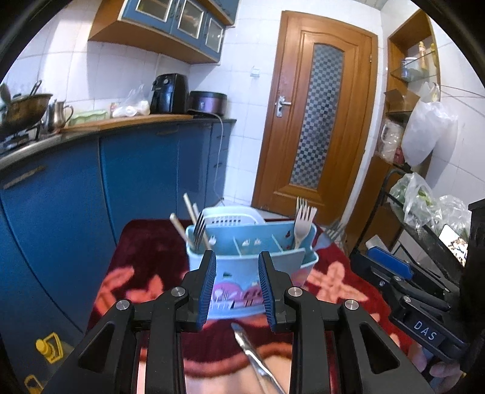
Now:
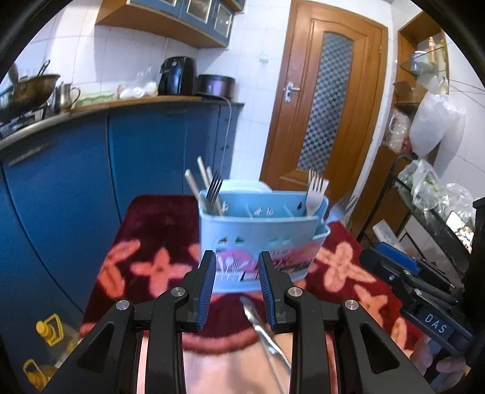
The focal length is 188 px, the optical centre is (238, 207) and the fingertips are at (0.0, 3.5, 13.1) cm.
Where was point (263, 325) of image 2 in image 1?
[253, 350]
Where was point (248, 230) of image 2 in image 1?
[234, 265]
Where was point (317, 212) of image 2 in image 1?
[305, 240]
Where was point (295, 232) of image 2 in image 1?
[282, 264]
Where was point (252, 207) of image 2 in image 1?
[240, 239]
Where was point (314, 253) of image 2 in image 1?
[304, 278]
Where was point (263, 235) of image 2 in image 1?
[250, 269]
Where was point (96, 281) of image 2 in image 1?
[93, 307]
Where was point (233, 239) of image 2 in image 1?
[221, 274]
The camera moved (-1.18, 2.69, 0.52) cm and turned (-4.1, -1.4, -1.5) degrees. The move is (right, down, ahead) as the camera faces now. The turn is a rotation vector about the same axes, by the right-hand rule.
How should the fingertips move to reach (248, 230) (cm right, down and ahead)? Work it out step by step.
Match in image 1: (234, 265)
Lens distortion: too large to triangulate
Depth ≈ 20.8 cm
Right of the camera = (x − centre x) × depth ÷ focal length = (248 − 238) × 20.8 ÷ 188 = 1.1 cm
Down from the camera = (y − centre y) × depth ÷ focal length = (230 − 207) × 20.8 ÷ 188 = 2.5 cm
From the fingertips = (right, down, depth) − fingertips = (1.1, 2.5, 20.8) − (0.0, 3.5, 13.1) = (1.1, -1.0, 7.7) cm
Would closing now pinch that exact spot? no
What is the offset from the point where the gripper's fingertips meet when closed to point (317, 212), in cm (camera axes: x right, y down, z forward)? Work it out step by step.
Match in image 1: (305, 240)
Lens distortion: too large to triangulate
Depth ≈ 28.7 cm
Right of the camera ≈ 12.9 cm
Down from the camera ≈ 0.8 cm
From the fingertips = (right, down, depth) − fingertips = (12.9, 0.8, 28.7) − (0.0, 3.5, 13.1) = (12.9, -2.7, 15.6) cm
Would closing now pinch that exact spot? no
